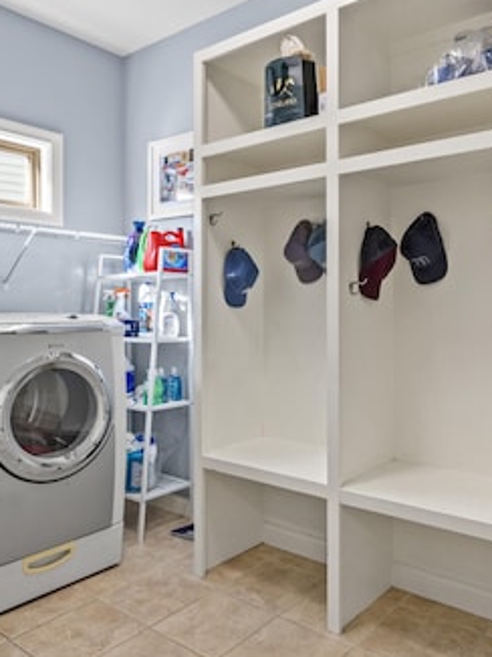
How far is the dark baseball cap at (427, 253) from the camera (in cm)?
226.8
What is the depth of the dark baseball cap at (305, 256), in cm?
260.2
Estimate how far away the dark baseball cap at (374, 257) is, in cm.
224.0
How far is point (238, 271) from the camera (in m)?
2.605
